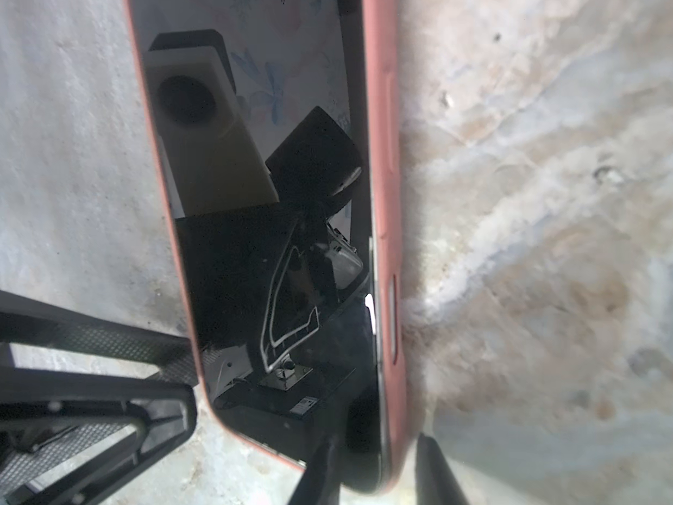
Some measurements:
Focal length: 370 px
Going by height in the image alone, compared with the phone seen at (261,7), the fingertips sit lower.
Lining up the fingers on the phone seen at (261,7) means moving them 2.5 cm left and 9.6 cm up.
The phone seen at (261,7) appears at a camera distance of 8.5 cm.
